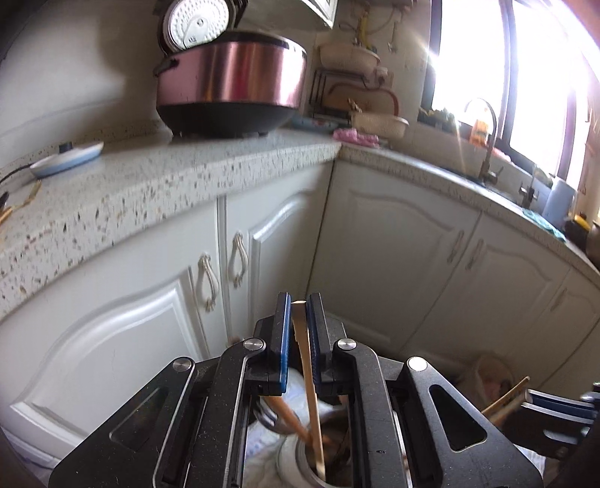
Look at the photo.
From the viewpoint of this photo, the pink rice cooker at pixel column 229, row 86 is 31 cm away.
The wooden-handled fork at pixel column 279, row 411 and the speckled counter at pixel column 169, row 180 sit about 20 cm from each other.
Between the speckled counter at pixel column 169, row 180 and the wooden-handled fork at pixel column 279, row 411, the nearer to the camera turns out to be the wooden-handled fork.
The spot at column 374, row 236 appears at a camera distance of 68 cm.
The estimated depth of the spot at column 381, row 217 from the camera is 64 cm.
